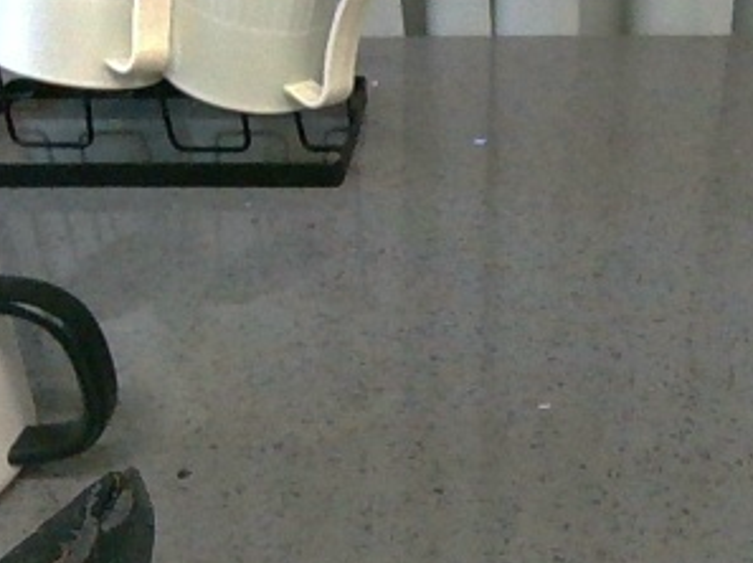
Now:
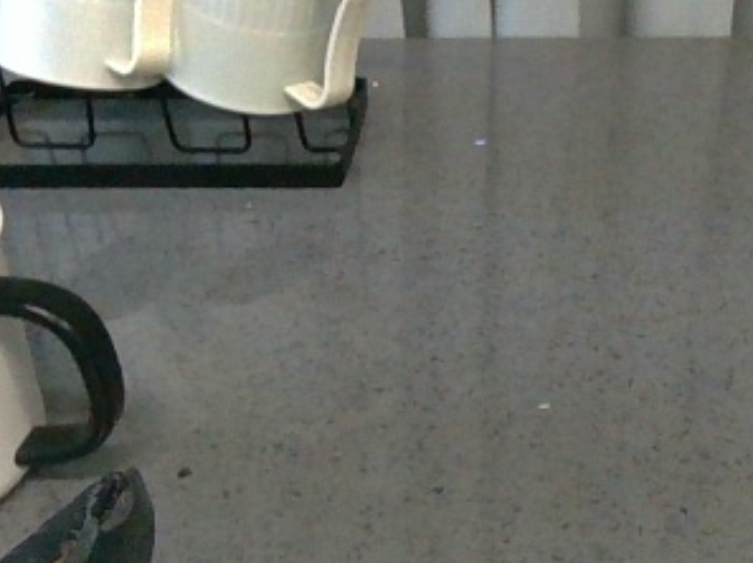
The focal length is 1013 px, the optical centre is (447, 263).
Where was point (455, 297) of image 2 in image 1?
[454, 297]
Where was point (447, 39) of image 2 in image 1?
[447, 37]
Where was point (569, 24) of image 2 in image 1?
[569, 22]
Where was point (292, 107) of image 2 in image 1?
[292, 106]
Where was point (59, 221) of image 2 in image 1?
[58, 221]
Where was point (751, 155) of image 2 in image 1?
[752, 154]
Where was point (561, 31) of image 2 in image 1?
[561, 29]
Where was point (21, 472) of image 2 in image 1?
[14, 472]
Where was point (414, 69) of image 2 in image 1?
[414, 68]
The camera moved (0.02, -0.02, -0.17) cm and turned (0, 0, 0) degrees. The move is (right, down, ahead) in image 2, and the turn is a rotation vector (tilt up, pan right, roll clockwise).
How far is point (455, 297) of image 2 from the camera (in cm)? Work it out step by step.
Same point in image 1: (454, 297)
Lens distortion: small
Without the rotation = (454, 297) rotated by (0, 0, 0) degrees = (454, 297)
Disparity in x = 454 - 455 = -1 px, too small to triangulate
Depth: about 43.6 cm
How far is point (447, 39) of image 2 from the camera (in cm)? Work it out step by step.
Same point in image 1: (447, 37)
Lens distortion: small
Without the rotation = (447, 37) rotated by (0, 0, 0) degrees = (447, 37)
Disparity in y = 37 - 39 = -2 px, too small to triangulate
Depth: about 74.6 cm
